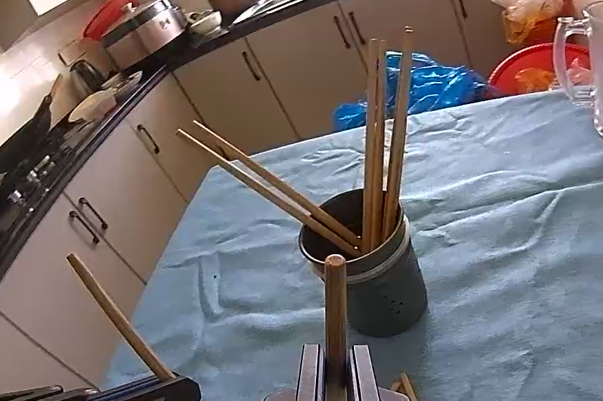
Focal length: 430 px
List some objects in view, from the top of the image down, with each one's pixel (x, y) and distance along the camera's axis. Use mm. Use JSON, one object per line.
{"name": "blue plastic bag", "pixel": [435, 86], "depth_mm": 710}
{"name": "dark gray utensil holder", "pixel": [386, 291], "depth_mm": 312}

